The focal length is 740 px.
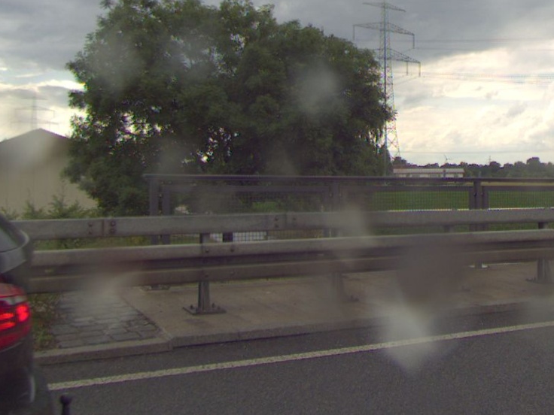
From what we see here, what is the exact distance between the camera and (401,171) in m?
8.60

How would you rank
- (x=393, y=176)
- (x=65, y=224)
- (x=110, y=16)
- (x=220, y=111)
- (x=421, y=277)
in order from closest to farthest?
(x=65, y=224) → (x=421, y=277) → (x=393, y=176) → (x=220, y=111) → (x=110, y=16)

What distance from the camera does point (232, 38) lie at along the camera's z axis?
29.3 meters

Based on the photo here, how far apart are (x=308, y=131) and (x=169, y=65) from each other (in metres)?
5.99

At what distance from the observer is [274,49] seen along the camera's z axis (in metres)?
27.6

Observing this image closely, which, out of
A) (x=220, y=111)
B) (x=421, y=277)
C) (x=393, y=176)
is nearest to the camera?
(x=421, y=277)

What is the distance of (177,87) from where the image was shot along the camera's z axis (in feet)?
83.0

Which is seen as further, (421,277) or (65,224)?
(421,277)

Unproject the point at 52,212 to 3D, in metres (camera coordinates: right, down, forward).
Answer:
(-0.70, 0.01, 2.41)

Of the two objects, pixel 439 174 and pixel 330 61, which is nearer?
pixel 439 174

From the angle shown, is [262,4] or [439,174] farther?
[262,4]

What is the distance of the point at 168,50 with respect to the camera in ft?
88.2

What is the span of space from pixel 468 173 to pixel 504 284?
1753mm

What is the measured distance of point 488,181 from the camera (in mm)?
9126

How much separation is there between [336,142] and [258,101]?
328cm

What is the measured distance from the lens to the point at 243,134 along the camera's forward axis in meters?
25.6

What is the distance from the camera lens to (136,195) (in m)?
2.58

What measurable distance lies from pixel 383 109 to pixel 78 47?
12035mm

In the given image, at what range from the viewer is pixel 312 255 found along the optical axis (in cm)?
683

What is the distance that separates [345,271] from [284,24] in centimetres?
2053

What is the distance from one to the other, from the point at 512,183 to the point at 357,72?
58.4 ft

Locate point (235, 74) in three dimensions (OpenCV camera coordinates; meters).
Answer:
(-1.47, -4.68, 27.04)

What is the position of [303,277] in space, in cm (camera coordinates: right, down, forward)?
(29, 71, 800)
